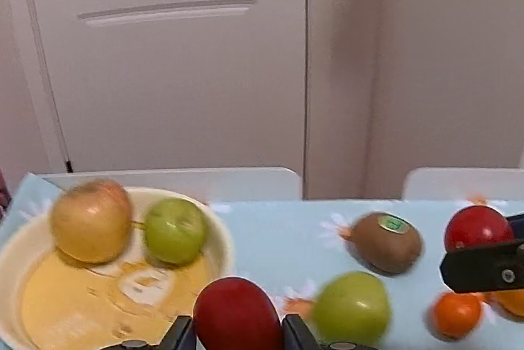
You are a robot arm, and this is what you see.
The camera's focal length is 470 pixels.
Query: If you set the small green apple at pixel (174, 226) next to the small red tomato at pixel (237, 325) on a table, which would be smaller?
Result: The small red tomato.
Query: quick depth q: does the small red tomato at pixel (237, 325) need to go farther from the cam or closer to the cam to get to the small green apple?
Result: Farther.
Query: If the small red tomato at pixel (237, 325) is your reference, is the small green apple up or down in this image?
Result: Up.
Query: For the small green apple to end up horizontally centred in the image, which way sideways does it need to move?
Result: Right.
